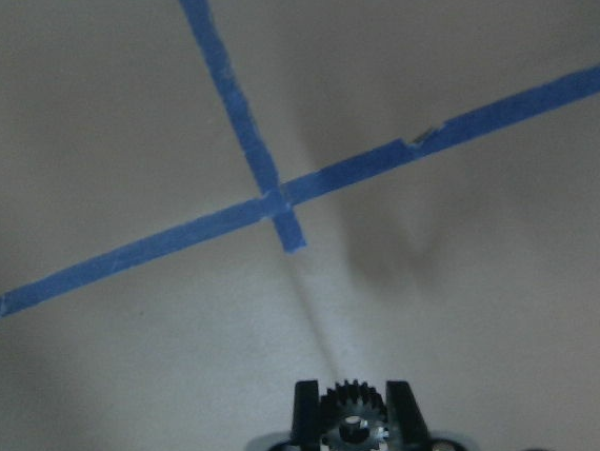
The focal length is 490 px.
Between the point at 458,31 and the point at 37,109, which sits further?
the point at 37,109

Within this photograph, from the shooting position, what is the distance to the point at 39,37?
196 mm

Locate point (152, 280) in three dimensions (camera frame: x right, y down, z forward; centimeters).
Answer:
(-6.4, 2.4, 21.3)

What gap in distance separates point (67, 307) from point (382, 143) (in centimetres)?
15.6

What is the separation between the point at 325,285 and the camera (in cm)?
20.2

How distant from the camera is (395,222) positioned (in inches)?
7.56

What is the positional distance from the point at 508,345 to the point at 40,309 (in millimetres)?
205

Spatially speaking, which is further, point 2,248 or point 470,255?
point 2,248

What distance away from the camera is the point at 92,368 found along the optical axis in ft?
0.747

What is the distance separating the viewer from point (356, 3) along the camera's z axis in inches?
6.95

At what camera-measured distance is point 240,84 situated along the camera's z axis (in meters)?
0.189

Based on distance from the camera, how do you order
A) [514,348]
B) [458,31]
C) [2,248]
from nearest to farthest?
[458,31]
[514,348]
[2,248]

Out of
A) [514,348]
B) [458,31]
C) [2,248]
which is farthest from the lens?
[2,248]

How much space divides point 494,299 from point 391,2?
0.392ft

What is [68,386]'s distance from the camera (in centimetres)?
23.2

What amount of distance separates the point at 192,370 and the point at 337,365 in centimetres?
6.6

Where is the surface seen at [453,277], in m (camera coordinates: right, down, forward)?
(0.061, 0.021, 0.194)

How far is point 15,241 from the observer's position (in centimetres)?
21.8

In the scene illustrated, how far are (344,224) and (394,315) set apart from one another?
0.043m

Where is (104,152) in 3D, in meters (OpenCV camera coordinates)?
(-0.080, -0.030, 0.203)

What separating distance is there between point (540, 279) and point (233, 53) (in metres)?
0.147

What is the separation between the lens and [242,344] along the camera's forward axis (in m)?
0.214

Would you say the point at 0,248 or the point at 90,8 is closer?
the point at 90,8
